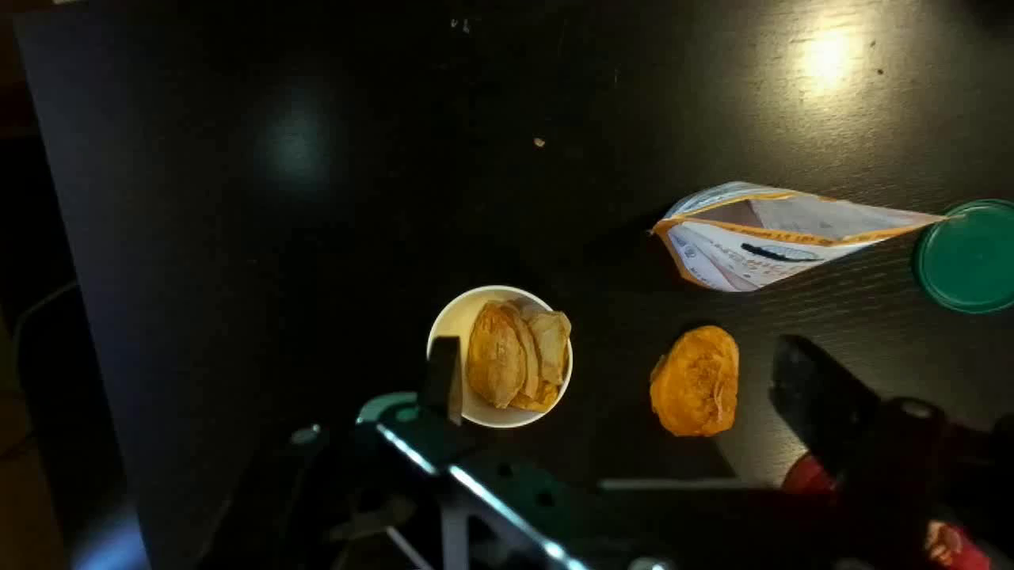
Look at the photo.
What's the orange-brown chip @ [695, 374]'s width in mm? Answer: 71 mm
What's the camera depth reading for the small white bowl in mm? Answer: 467 mm
